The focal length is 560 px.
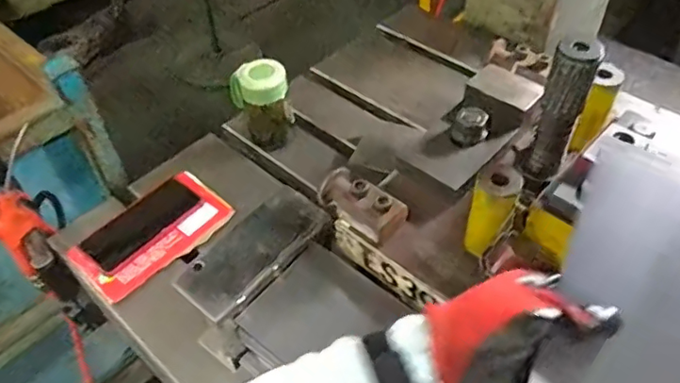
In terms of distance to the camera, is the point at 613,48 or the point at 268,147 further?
the point at 613,48

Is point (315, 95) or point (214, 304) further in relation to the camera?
point (315, 95)

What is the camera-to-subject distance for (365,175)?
797 mm

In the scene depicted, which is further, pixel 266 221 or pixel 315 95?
pixel 315 95

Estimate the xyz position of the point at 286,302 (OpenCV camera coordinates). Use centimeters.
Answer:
(-5.6, 11.7, 58.6)

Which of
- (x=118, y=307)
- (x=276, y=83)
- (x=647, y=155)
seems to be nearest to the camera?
(x=647, y=155)

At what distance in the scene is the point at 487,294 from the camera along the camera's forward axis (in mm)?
370

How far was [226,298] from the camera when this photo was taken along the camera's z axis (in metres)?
0.550

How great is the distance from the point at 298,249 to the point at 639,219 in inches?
12.77

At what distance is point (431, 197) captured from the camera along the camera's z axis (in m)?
0.630

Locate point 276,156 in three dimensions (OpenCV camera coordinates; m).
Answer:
(-0.100, -0.055, 0.877)

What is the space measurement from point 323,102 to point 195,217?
0.265 meters

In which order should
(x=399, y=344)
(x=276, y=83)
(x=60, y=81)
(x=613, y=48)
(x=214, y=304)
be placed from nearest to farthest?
(x=399, y=344), (x=214, y=304), (x=276, y=83), (x=60, y=81), (x=613, y=48)

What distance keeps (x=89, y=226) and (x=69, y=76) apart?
31.3 centimetres

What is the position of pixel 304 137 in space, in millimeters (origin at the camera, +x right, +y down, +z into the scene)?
(-55, -84, 873)

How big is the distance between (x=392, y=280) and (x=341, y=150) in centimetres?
33.5

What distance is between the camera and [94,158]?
1.088m

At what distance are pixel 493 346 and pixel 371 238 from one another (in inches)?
9.28

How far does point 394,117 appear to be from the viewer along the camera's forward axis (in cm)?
88.7

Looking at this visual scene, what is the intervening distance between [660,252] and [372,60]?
0.742 meters

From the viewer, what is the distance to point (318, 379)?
0.342 metres

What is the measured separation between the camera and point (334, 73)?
1047 millimetres

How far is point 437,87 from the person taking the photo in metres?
1.040
